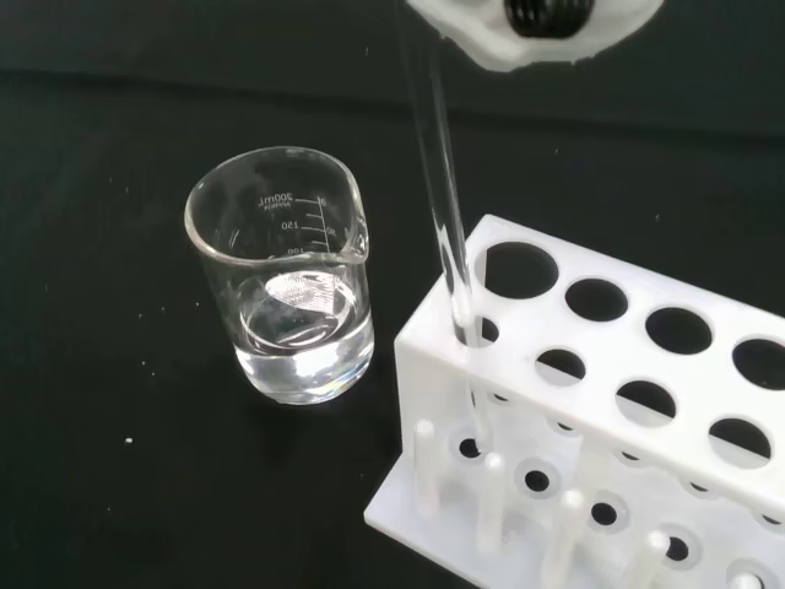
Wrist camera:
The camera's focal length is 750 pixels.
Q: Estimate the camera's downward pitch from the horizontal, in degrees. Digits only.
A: 50
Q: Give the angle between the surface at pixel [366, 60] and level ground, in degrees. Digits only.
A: 0
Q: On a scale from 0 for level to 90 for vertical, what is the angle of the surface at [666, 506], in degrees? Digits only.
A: 5
